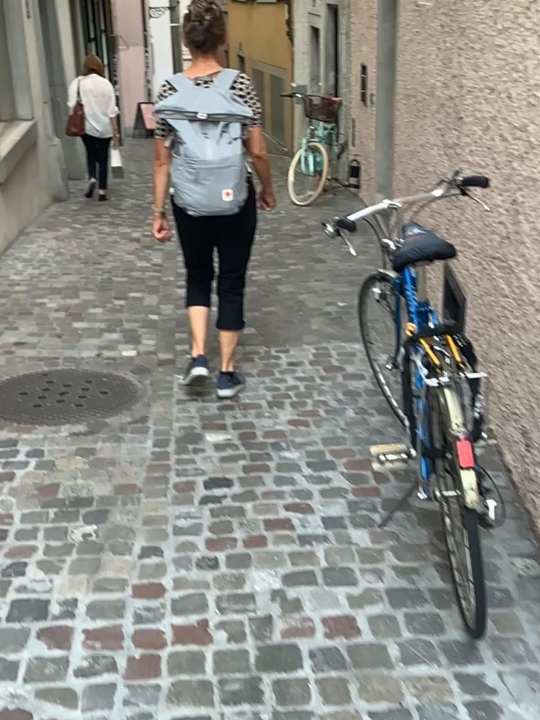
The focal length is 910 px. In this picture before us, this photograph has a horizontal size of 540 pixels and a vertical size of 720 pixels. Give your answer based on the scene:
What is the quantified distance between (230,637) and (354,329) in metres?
2.55

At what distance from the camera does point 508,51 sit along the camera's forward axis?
2.93m

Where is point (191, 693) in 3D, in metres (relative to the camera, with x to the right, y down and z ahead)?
(-0.18, 0.74, 2.08)

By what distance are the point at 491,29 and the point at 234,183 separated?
1.09 m

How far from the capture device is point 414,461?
245 centimetres

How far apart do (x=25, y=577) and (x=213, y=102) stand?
73.7 inches

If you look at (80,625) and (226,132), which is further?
(226,132)

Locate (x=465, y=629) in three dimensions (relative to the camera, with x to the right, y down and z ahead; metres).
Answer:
(0.48, 0.66, 2.33)

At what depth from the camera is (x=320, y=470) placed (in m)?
3.17

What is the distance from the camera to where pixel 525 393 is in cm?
273

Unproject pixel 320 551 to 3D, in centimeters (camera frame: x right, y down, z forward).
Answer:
(14, 55, 266)

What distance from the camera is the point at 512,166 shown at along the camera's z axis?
292 centimetres

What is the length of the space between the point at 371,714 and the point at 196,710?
38 cm

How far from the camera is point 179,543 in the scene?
106 inches

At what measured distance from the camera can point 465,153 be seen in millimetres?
3803

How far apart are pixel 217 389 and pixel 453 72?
1.73 meters

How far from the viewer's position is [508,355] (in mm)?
2969

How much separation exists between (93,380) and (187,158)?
113 centimetres

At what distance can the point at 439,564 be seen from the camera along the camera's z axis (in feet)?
8.50
